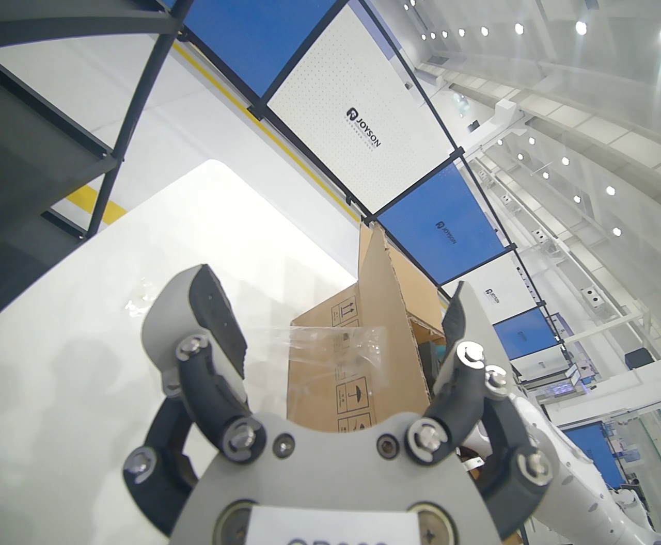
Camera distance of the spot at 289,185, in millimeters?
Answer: 2064
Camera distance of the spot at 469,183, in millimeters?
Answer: 2646
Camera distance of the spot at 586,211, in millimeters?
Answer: 4861
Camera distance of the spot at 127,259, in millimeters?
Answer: 302
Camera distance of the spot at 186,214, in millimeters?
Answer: 401
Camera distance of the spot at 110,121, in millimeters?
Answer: 1086
